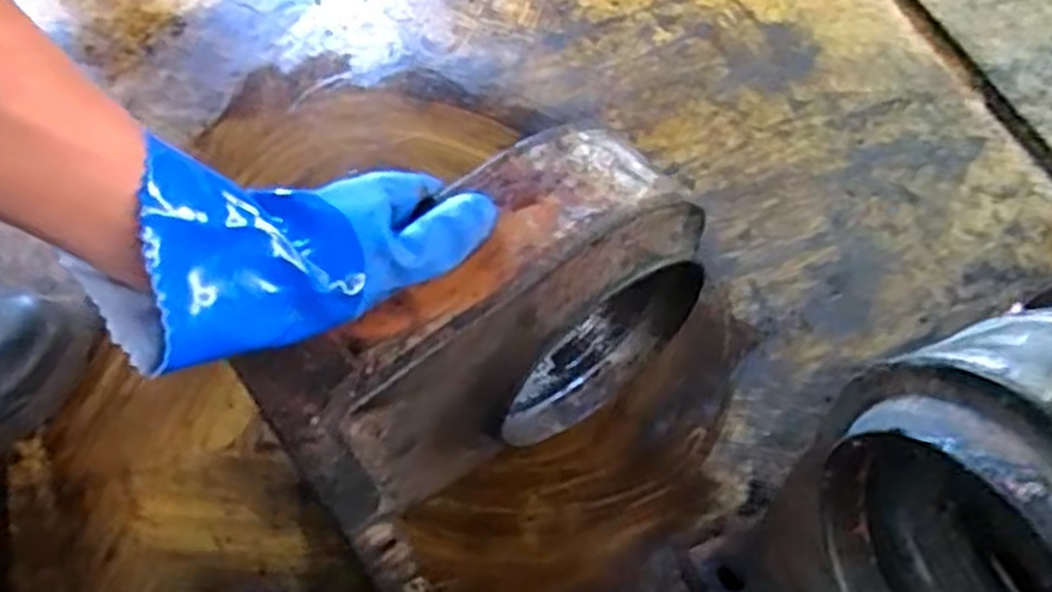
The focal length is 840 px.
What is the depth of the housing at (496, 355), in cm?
54.5
